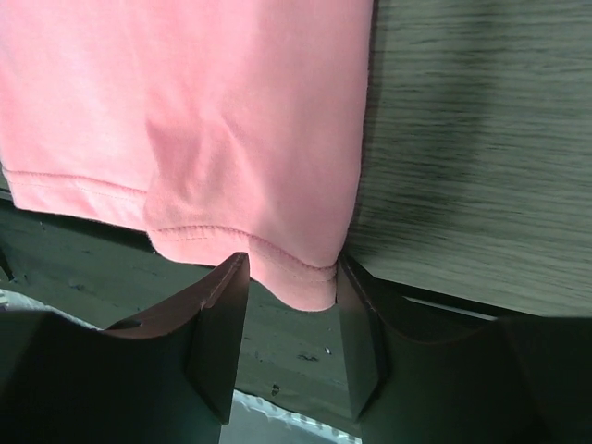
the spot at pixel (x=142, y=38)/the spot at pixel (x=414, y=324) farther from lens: the spot at pixel (x=142, y=38)
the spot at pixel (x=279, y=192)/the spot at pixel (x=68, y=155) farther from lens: the spot at pixel (x=68, y=155)
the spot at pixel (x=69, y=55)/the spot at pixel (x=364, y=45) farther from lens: the spot at pixel (x=69, y=55)
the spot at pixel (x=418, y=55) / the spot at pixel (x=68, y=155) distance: 0.166 meters
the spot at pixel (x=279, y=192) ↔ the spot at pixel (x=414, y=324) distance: 0.069 meters
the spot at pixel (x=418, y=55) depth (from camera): 0.100 meters
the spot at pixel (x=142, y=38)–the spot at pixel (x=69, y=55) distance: 0.044 meters
